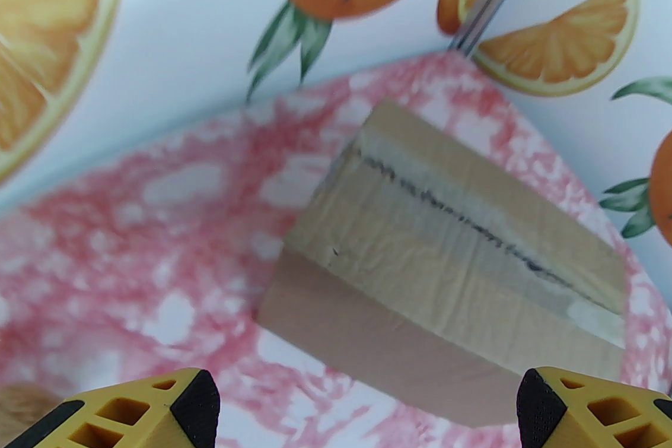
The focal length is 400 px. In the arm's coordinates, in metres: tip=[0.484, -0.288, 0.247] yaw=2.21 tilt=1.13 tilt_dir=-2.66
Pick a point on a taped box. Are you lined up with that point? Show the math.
Taped box: at (448, 270)
Where the gripper would land if lowered straight down: (256, 422)
Gap right in the image ≈ 0.076 m
Gap up in the image ≈ 0.070 m
Image right, in the arm's axes = (cos(yaw), sin(yaw)) = (cos(2.21), sin(2.21)) = (-0.597, 0.803)
Image up, in the arm's axes = (-sin(yaw), cos(yaw)) = (-0.803, -0.597)
Move = gap right · image right + gap up · image up = 0.076 · (-0.597, 0.803) + 0.070 · (-0.803, -0.597) = (-0.102, 0.019) m
Goal = tip + move = (0.484, -0.288) + (-0.102, 0.019) = (0.382, -0.269) m
Length of the move = √((-0.102)² + 0.019²) = 0.104 m
Lined up (within 0.02 m)? 0.104 ≥ 0.02, so no
